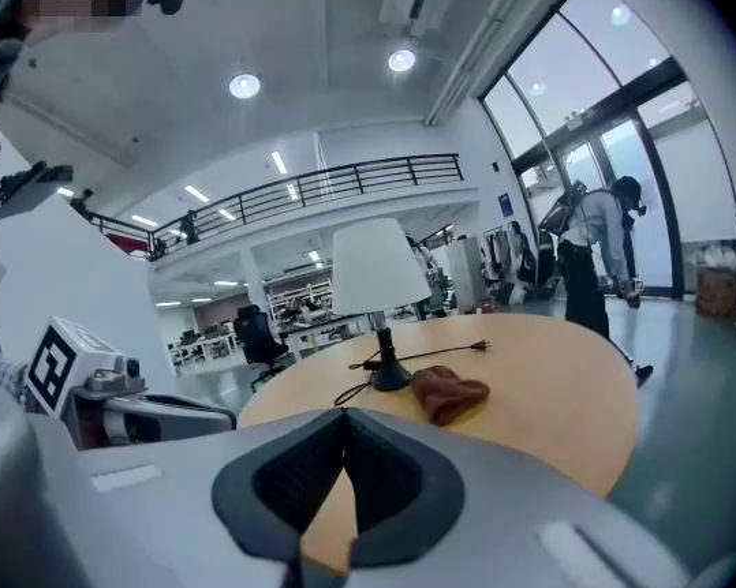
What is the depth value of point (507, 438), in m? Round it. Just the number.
0.20
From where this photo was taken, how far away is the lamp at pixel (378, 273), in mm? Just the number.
361
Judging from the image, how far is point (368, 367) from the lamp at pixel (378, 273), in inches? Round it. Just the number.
11
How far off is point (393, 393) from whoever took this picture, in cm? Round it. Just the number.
39
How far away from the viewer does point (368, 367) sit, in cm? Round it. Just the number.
51
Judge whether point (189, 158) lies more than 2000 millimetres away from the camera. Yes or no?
Yes.
